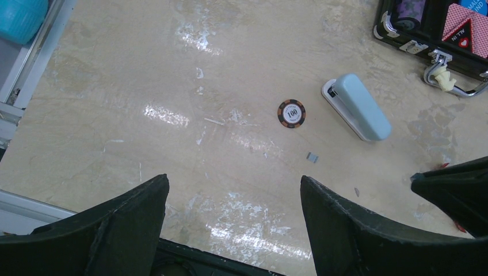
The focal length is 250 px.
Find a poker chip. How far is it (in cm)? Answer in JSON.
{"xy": [290, 109], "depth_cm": 33.9}
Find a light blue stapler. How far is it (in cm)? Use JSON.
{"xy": [346, 94], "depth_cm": 30.7}
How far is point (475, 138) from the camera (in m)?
0.400
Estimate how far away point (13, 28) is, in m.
0.267
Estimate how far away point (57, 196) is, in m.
0.285
